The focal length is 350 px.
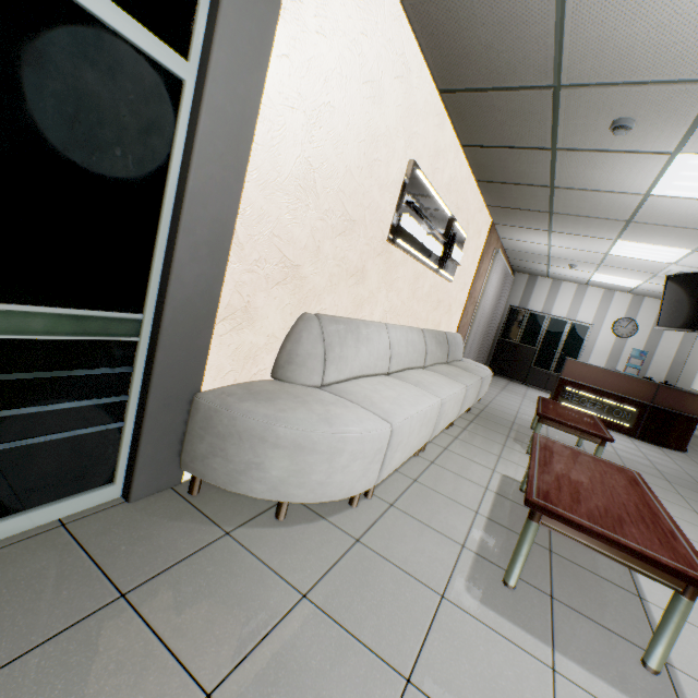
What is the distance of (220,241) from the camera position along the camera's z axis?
1.76 meters

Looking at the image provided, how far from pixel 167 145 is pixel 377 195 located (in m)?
1.80

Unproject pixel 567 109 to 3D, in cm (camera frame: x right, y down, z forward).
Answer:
(187, -204, 298)

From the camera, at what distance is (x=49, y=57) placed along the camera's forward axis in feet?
3.71

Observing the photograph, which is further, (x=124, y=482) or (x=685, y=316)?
(x=685, y=316)

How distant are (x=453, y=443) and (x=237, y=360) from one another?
2765 mm

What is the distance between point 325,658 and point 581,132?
14.2 feet

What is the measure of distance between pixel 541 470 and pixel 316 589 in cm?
160

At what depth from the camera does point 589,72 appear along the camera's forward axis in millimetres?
2531

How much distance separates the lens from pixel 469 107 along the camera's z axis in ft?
10.9

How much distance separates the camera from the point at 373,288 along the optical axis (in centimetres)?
338

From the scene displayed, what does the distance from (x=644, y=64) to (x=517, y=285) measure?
929 cm

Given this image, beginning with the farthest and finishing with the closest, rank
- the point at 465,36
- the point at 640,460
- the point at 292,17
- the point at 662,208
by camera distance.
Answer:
the point at 640,460 → the point at 662,208 → the point at 465,36 → the point at 292,17

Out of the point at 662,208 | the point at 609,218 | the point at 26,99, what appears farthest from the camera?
the point at 609,218

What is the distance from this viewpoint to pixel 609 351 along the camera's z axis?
9.89 meters

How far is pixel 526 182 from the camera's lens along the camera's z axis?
4.58 m

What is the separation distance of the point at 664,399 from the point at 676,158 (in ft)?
17.8

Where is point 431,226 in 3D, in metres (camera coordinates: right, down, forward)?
(0.90, -1.34, 3.82)

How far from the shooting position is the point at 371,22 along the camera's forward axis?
222 cm

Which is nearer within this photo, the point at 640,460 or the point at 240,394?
the point at 240,394

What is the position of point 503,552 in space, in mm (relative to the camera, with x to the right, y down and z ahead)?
(980, 1292, 2217)

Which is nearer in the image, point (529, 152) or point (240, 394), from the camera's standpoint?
point (240, 394)

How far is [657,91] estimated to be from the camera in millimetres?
2531
